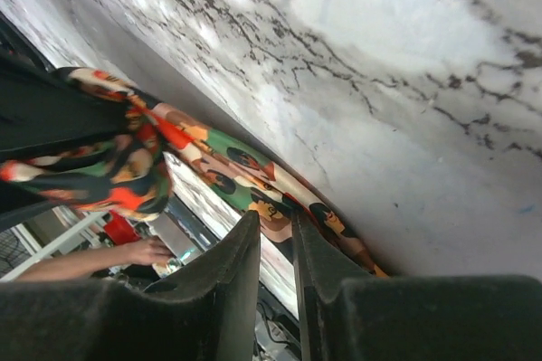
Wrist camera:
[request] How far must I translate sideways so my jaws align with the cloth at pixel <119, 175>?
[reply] left by 6.4 centimetres
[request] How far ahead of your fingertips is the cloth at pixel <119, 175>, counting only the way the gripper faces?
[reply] 1.1 centimetres
